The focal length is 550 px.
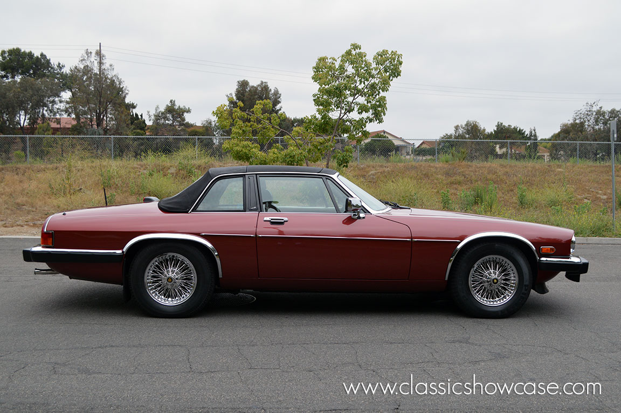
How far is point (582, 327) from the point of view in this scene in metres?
5.17

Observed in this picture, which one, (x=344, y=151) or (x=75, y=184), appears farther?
(x=75, y=184)

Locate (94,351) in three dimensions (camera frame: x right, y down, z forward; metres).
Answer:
(-1.71, 1.15, 4.32)

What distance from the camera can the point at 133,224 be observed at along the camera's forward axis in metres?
5.34

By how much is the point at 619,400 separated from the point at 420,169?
21.0 m

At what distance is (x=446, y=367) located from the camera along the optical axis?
4.00 metres

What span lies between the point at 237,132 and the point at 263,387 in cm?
1138

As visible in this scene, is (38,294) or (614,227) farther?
(614,227)

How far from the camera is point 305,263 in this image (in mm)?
5285

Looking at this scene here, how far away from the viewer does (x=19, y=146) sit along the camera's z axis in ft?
75.6

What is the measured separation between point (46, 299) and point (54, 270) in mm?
791

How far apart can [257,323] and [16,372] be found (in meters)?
2.06

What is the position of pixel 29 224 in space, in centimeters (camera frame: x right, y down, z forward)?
(-724, 45, 1408)

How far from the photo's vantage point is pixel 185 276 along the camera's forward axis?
5.32 meters

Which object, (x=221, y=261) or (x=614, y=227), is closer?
(x=221, y=261)

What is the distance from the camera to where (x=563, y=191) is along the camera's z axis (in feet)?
66.4

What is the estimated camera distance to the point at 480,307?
538 centimetres

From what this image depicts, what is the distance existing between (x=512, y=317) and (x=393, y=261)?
1350mm

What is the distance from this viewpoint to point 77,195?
690 inches

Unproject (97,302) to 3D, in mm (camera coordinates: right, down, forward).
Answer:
(-2340, 1053, 6008)

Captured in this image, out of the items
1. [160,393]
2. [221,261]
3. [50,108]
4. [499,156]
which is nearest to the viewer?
[160,393]

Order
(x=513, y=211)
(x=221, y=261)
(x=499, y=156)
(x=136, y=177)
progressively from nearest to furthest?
(x=221, y=261) < (x=513, y=211) < (x=136, y=177) < (x=499, y=156)

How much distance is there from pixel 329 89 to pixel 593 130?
143ft
